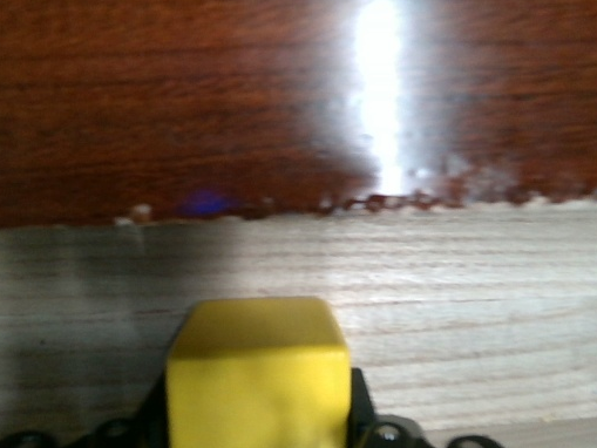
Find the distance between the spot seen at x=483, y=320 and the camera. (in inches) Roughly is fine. 7
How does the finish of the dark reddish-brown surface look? Glossy, with a bright reflection
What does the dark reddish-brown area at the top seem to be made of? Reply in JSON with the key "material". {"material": "wood"}
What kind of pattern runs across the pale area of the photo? Horizontal grain lines
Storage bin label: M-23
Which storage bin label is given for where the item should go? The item should go in the storage bin labelled M-23.
